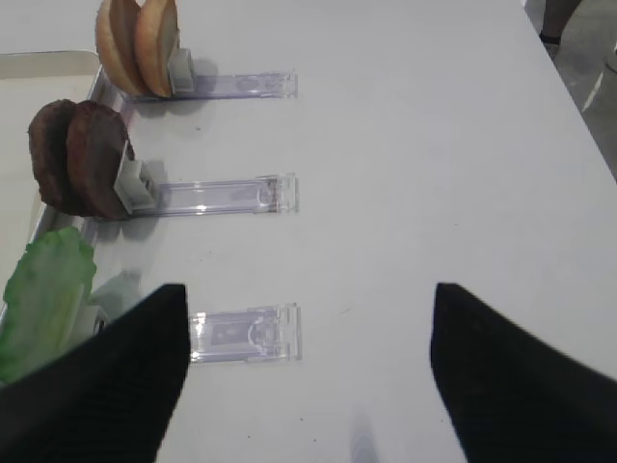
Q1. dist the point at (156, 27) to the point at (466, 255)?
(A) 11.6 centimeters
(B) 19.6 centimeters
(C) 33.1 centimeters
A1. (C)

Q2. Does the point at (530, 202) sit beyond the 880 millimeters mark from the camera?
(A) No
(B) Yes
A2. (A)

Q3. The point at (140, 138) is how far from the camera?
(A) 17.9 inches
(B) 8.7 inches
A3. (A)

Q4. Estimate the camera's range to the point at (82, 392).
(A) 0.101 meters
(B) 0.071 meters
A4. (B)

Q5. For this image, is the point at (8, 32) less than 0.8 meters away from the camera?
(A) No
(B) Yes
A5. (B)

